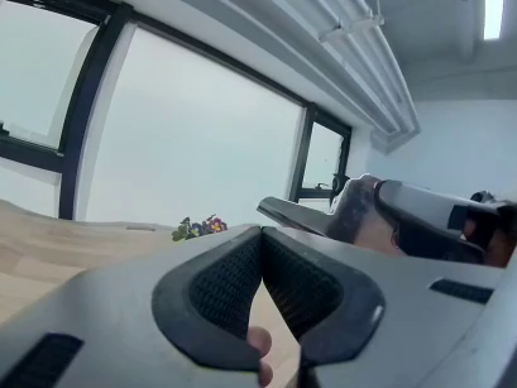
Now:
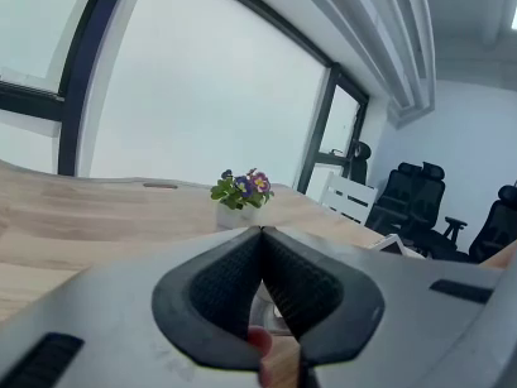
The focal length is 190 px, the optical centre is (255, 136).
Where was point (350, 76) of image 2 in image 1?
[328, 112]
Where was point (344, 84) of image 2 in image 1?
[322, 120]
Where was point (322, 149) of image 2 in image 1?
[306, 185]
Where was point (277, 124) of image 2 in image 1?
[257, 166]
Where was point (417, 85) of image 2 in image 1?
[397, 111]
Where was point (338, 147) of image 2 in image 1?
[323, 180]
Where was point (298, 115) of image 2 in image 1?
[278, 155]
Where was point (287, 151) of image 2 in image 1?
[270, 189]
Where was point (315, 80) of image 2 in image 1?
[292, 121]
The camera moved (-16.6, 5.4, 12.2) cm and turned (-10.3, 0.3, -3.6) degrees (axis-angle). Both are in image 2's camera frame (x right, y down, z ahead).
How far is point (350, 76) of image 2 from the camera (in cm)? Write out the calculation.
In image 1: (328, 112)
Lens distortion: too large to triangulate
Depth ≈ 180.9 cm
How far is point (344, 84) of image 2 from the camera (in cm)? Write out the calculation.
In image 1: (322, 120)
Lens distortion: too large to triangulate
Depth ≈ 176.6 cm
